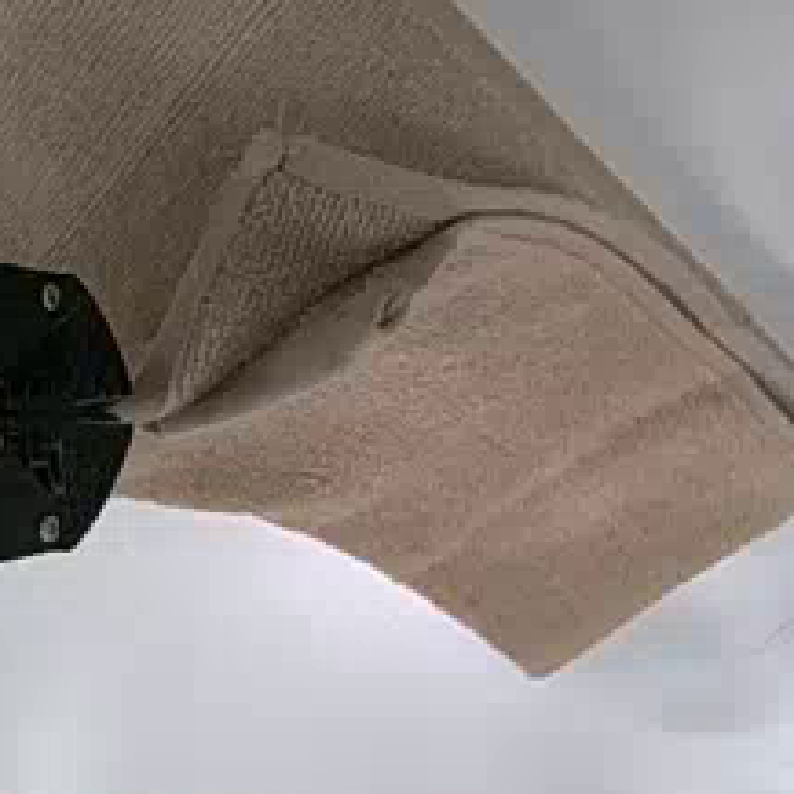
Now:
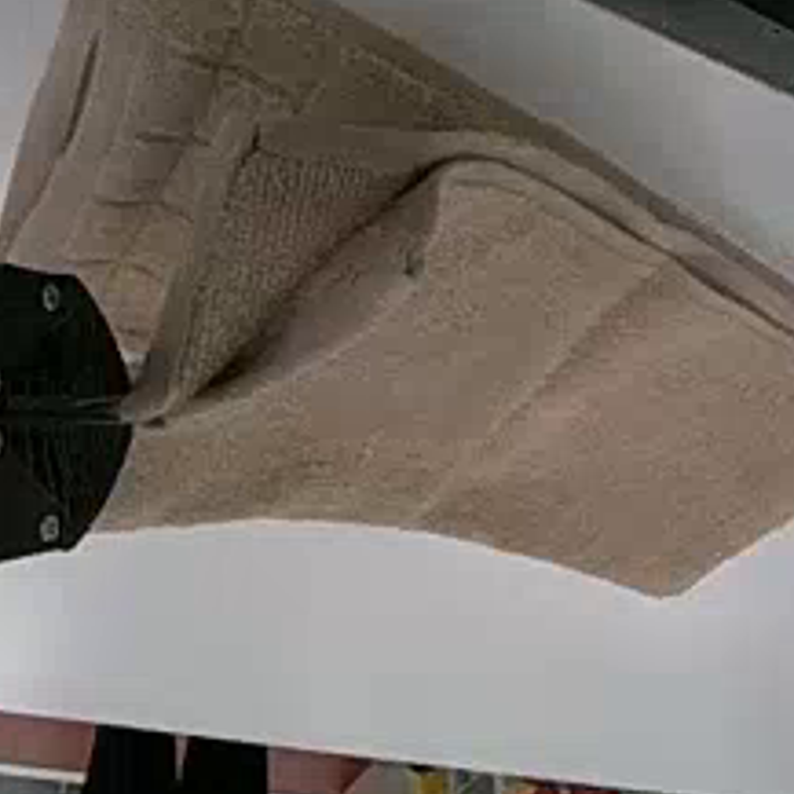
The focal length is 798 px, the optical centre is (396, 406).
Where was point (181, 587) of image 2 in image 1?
out of view
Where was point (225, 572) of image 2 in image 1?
out of view
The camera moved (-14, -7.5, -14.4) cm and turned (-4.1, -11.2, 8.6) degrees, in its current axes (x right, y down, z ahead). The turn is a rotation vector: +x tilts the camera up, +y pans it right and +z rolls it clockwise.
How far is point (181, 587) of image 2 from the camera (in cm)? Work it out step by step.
Same point in image 1: out of view, so can't triangulate
Estimated depth ~ 48.9 cm
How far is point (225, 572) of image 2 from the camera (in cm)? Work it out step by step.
Same point in image 1: out of view, so can't triangulate
Estimated depth ~ 47.7 cm
